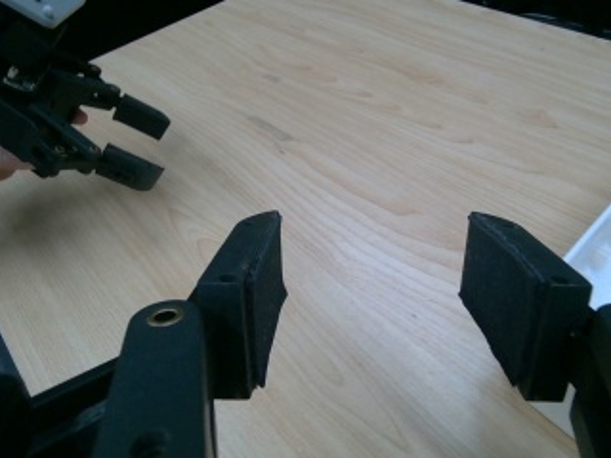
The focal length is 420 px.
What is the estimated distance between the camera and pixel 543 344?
0.243 feet

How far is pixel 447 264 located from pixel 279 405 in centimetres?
13.9

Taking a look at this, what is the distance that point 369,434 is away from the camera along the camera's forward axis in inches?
8.47

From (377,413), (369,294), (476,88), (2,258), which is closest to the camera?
(377,413)

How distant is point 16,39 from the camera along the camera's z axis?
248 mm

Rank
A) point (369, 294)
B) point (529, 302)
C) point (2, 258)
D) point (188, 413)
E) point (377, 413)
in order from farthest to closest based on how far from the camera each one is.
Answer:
point (2, 258), point (369, 294), point (377, 413), point (529, 302), point (188, 413)

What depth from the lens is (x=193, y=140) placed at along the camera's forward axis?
0.404m

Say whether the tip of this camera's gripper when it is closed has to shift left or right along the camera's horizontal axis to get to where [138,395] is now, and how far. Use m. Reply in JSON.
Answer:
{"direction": "left", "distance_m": 0.039}

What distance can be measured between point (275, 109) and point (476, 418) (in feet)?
1.063

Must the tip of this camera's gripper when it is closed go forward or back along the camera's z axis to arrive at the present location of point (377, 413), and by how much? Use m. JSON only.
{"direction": "forward", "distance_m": 0.110}

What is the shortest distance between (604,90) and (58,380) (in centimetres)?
49.8

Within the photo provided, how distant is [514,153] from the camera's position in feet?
1.086

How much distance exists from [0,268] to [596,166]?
0.469 metres

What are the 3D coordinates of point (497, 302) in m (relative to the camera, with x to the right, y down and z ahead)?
(0.042, 0.016, 0.088)

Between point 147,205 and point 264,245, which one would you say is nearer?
point 264,245

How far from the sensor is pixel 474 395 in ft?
0.717

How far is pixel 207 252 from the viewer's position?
31.1cm

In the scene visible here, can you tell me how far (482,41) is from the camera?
451 mm

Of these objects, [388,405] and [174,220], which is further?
[174,220]

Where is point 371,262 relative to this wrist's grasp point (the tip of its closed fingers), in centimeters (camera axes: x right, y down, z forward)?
(2.8, 1.4, 17.2)

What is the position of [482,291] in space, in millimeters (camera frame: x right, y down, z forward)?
(42, 15, 95)

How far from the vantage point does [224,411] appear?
23.6cm

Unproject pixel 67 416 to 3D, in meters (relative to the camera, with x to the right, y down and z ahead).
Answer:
(-0.038, 0.030, 0.069)

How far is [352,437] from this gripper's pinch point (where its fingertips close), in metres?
0.145

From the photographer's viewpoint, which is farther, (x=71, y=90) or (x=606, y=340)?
(x=71, y=90)

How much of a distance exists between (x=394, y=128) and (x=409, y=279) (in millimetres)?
162

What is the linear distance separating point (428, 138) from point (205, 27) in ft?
1.193
